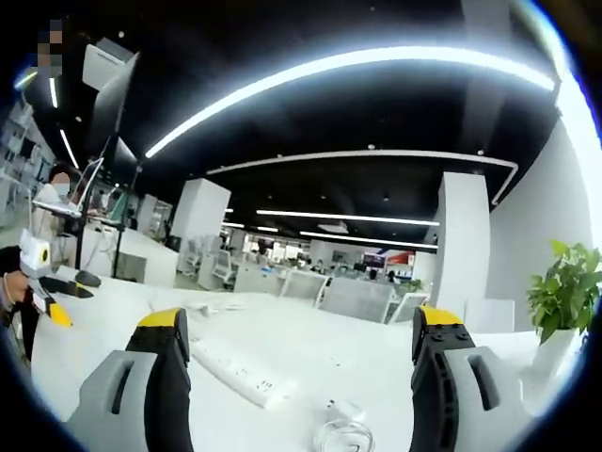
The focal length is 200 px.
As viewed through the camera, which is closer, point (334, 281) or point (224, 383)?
point (224, 383)

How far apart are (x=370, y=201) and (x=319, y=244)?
1.795 meters

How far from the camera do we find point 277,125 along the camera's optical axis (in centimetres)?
271.7

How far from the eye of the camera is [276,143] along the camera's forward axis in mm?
3145

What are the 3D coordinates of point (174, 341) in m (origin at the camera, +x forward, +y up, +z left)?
(0.066, -0.052, 0.057)

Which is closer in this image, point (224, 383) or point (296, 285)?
point (224, 383)

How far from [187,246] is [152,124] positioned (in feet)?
9.665

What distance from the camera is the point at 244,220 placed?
5.618m

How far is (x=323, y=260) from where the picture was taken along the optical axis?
5.074 meters

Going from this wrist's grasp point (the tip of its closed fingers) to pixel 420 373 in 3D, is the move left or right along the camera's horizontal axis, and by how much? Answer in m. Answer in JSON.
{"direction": "right", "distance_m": 0.042}

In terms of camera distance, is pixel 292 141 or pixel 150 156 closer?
pixel 292 141

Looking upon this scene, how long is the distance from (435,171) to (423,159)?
379mm

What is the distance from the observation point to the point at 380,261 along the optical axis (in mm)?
4597

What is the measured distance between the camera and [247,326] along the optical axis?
561 millimetres

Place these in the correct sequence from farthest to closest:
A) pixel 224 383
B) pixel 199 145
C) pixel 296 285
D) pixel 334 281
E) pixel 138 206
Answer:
pixel 138 206 → pixel 199 145 → pixel 296 285 → pixel 334 281 → pixel 224 383

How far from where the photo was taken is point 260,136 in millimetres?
3021

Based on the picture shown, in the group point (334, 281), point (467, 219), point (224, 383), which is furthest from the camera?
point (467, 219)

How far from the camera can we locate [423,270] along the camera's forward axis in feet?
13.717

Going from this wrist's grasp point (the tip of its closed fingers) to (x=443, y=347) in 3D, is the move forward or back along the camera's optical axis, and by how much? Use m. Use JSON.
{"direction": "back", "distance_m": 0.071}

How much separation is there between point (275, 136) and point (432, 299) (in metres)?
3.635

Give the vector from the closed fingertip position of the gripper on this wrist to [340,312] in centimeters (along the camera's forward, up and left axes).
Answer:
(102.8, -49.0, -24.9)

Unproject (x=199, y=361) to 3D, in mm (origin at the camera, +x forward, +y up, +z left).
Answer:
(281, -260, 192)

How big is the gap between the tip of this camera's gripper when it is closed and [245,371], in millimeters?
258

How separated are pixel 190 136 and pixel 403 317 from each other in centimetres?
435.1

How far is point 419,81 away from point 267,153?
2.783 m

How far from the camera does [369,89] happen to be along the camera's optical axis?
1767mm

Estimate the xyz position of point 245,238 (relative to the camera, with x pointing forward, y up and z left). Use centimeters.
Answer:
(515.7, -34.4, 145.5)
